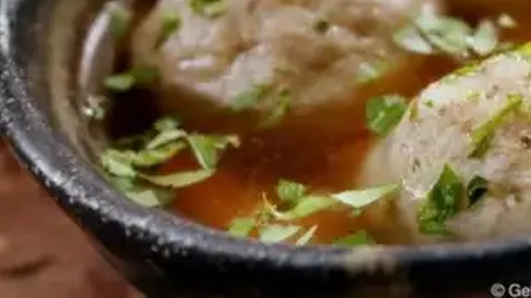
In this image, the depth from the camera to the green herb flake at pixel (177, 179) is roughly 353 millimeters.
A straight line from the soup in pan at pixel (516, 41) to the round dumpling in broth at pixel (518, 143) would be 48 millimeters long.
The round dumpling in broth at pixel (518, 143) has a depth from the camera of 328 millimeters.
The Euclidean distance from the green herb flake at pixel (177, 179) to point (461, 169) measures 49 millimeters.
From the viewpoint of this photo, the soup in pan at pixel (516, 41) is 375 millimeters away.
